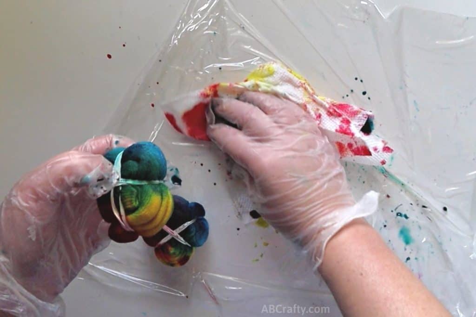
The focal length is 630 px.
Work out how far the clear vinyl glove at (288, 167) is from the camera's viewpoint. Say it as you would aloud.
Twenty-six inches
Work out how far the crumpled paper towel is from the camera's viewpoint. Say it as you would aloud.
Twenty-eight inches
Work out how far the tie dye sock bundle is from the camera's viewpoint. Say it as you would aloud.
Twenty-four inches
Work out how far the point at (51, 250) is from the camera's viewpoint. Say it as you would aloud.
Twenty-seven inches
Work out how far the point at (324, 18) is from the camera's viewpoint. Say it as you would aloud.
Thirty inches
